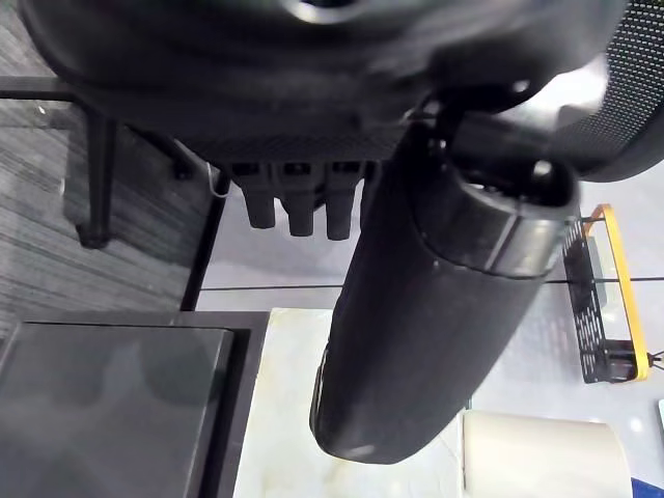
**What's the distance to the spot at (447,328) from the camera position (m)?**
about 0.059 m

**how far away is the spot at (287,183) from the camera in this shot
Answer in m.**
about 0.108 m

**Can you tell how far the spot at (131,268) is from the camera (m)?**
about 0.810 m

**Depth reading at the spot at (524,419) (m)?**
about 0.286 m

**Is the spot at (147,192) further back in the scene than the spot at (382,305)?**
yes

